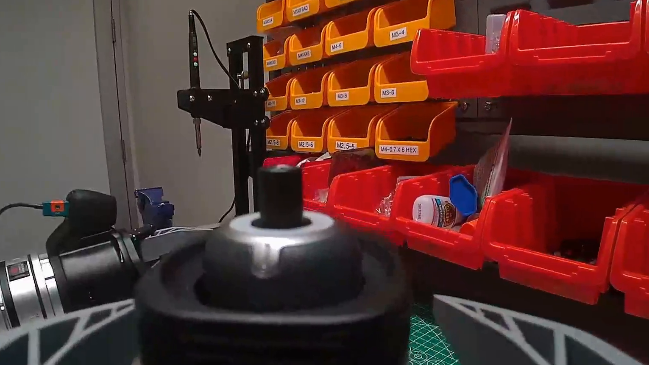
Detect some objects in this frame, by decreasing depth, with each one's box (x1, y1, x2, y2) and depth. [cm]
1. red plastic bin: [301, 159, 332, 214]; 60.7 cm
2. red plastic bin: [327, 163, 432, 245]; 52.0 cm
3. white bottle: [412, 195, 464, 228]; 41.8 cm
4. red plastic bin: [410, 14, 519, 99]; 37.8 cm
5. red plastic bin: [393, 165, 484, 269]; 36.9 cm
6. red plastic bin: [483, 174, 647, 304]; 36.9 cm

